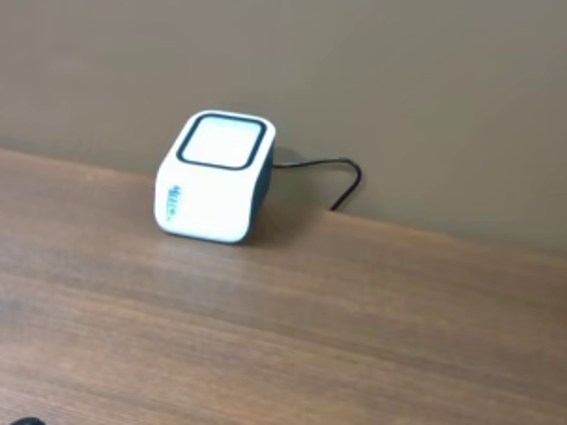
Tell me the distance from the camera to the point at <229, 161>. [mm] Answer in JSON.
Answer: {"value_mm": 566}
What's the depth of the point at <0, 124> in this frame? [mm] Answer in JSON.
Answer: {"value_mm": 750}
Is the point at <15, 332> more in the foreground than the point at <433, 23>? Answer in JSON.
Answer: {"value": true}
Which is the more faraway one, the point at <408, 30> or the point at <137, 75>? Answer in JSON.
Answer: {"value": "point at <137, 75>"}
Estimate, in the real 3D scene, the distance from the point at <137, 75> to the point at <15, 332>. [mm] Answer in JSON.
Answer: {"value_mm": 339}
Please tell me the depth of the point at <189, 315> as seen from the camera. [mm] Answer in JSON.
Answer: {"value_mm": 455}
